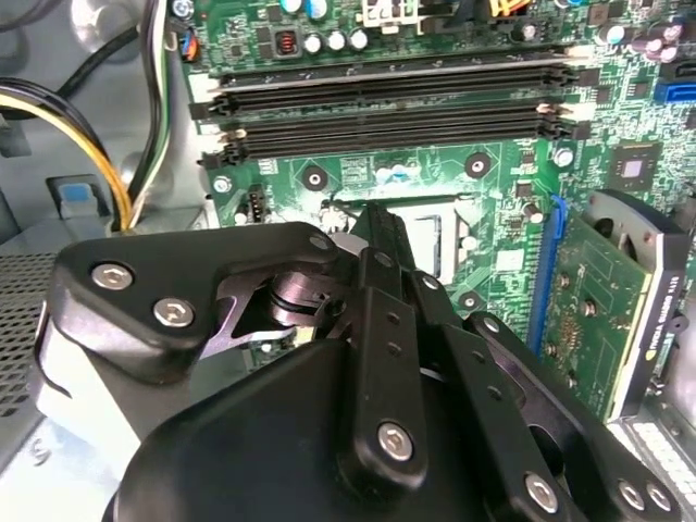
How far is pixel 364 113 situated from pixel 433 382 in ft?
0.424

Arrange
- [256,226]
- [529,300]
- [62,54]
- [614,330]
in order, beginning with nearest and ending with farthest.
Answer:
1. [256,226]
2. [614,330]
3. [62,54]
4. [529,300]

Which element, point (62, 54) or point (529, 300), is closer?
point (62, 54)

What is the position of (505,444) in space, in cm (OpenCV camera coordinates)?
(2.7, 3.1, 7.2)

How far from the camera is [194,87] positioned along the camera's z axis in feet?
0.597

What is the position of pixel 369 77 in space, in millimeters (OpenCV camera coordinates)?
(8, -64, 151)

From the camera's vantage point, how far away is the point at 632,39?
174 mm

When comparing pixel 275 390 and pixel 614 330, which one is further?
pixel 614 330

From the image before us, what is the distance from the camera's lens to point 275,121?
0.188m

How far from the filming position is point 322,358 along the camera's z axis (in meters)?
0.082

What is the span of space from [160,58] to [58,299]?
139 millimetres

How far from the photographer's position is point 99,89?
19.2cm

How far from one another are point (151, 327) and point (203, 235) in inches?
1.24

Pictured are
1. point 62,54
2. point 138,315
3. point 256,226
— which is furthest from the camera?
point 62,54

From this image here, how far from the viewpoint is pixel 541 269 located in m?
0.220

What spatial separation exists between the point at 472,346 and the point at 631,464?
0.038 meters

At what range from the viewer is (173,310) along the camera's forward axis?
0.235ft

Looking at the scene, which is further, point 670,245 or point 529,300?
point 529,300

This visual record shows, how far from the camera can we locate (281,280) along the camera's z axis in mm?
111

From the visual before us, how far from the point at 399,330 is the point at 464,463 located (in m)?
0.028

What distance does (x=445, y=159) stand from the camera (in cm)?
19.8

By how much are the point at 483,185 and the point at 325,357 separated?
149 mm

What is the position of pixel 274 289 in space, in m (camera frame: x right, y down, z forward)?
(-0.019, 0.008, 0.113)
